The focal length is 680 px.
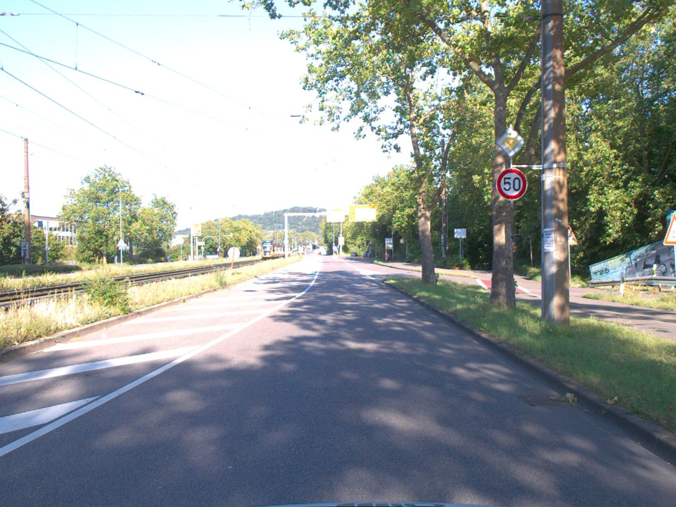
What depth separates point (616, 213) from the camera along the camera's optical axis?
34.1 meters

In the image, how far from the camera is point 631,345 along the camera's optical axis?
10.3 m

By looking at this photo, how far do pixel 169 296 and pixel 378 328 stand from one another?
25.6ft

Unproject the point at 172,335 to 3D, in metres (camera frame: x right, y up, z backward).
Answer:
(-3.06, -1.44, -12.68)

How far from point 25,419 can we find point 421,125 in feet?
85.3

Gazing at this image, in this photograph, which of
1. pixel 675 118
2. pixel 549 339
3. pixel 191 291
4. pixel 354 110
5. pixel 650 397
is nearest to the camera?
pixel 650 397

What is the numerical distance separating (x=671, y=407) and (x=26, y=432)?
558cm

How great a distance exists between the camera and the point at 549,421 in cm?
633

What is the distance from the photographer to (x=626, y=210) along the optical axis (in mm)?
34576

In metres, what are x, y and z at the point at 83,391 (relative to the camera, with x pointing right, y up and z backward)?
(-2.80, -1.44, -7.60)

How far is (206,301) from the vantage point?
69.2 ft

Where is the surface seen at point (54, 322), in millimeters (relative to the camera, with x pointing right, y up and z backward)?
(-4591, -1064, -11166)

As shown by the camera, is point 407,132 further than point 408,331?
Yes

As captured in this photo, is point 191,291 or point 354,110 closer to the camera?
point 191,291

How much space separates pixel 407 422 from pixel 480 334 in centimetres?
626

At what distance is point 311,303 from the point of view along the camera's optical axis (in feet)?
67.8

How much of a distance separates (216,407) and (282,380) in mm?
1542

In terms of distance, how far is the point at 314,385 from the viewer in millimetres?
8018

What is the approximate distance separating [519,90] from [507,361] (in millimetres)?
9080

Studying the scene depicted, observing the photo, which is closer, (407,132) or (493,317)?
(493,317)

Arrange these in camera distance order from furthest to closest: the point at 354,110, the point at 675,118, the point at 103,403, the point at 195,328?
the point at 675,118 → the point at 354,110 → the point at 195,328 → the point at 103,403

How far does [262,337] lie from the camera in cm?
1238

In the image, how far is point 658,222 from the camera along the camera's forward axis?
1278 inches
